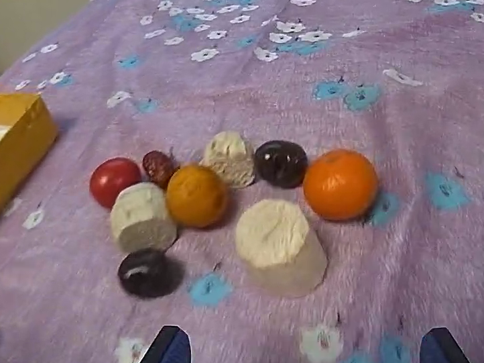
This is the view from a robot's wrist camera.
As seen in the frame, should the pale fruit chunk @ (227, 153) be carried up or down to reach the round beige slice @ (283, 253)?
down
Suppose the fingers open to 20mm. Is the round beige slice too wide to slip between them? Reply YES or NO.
YES
